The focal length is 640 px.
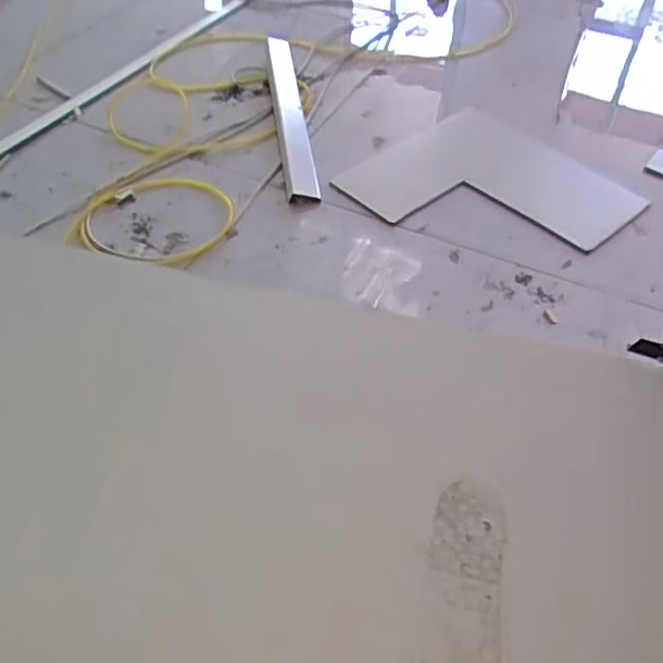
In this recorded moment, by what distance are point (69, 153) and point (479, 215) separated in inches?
35.55

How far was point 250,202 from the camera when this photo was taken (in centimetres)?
128.5

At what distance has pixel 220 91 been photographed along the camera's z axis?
161.3 cm

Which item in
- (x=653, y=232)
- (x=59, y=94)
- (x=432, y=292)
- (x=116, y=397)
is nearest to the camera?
(x=116, y=397)

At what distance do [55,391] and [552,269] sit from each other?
898mm

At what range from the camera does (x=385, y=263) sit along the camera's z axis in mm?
1158

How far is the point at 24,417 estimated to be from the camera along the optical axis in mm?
1036

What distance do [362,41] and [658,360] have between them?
192.8cm

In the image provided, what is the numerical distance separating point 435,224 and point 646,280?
1.320ft

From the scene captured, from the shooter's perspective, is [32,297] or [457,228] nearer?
[32,297]

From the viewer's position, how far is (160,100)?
57.34 inches

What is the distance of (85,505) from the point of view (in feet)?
3.484

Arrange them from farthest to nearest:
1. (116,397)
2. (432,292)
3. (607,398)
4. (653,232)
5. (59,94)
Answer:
(59,94) → (653,232) → (432,292) → (116,397) → (607,398)

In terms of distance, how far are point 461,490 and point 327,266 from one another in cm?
66.4

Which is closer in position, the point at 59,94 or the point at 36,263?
the point at 36,263

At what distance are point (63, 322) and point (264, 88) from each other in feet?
2.999

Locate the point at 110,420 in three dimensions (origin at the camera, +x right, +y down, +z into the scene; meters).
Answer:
(-0.358, 0.143, 1.034)

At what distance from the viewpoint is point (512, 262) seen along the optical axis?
1201 mm

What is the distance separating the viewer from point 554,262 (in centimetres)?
120.7

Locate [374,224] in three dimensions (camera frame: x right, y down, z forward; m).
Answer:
(0.083, -0.208, 1.240)

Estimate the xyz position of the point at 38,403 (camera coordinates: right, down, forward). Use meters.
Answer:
(-0.471, 0.116, 1.027)

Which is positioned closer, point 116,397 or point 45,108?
point 116,397

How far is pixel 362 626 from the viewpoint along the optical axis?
545 millimetres
